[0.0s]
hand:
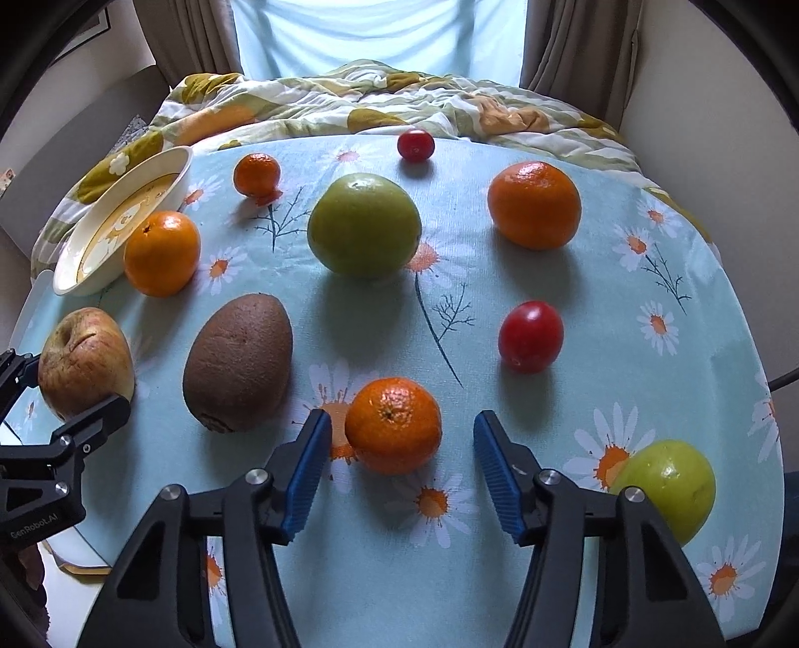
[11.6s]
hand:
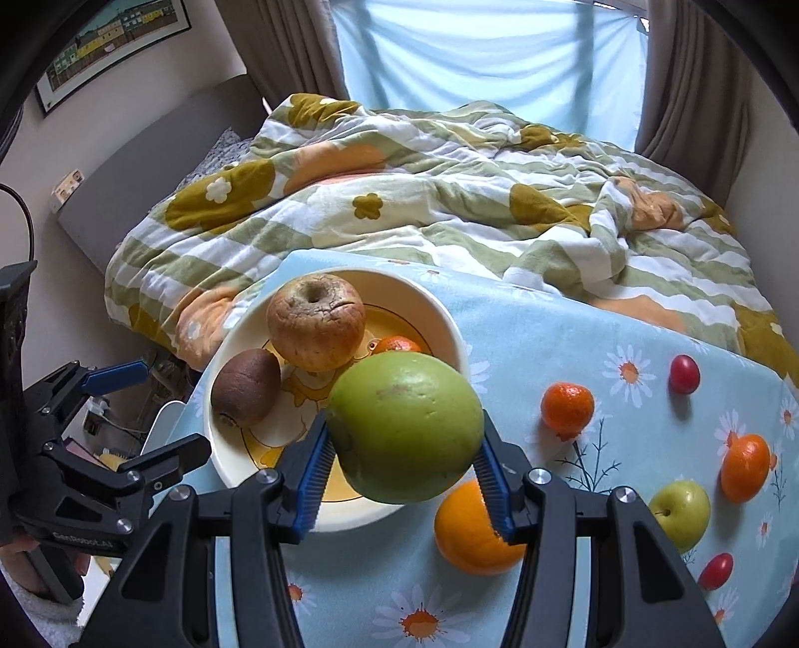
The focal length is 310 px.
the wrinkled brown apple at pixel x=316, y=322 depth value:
0.186 m
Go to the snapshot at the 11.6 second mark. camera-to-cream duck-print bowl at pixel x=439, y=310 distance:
0.212 m
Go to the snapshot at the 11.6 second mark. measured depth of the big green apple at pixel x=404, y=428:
0.080 m
